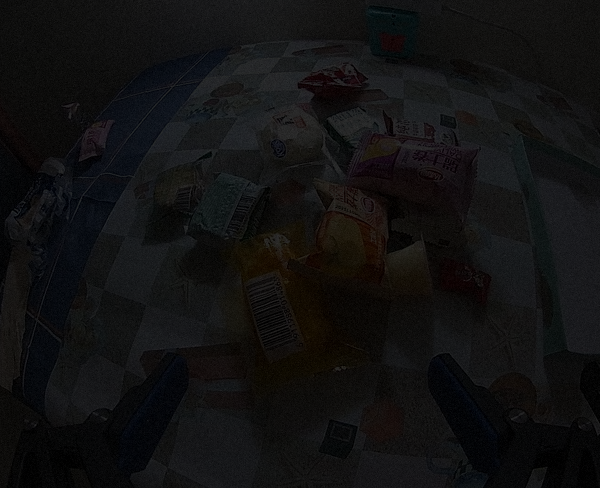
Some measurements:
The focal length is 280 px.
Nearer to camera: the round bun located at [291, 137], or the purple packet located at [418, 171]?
The purple packet
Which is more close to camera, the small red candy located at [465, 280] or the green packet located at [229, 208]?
The small red candy
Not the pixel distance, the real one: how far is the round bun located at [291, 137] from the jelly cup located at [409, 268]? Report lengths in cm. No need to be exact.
15 cm
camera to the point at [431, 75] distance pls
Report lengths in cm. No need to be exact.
34 cm
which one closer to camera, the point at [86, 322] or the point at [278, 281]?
The point at [278, 281]
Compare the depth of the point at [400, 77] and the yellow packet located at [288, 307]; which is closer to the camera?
The yellow packet located at [288, 307]
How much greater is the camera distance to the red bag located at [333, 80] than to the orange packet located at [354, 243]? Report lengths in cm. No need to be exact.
12 cm
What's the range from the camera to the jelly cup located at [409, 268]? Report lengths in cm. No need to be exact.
17 cm
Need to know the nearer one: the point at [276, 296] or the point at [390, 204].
The point at [276, 296]
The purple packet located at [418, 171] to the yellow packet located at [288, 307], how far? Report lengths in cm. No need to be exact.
13 cm
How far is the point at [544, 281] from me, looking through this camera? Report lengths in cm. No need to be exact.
17 cm
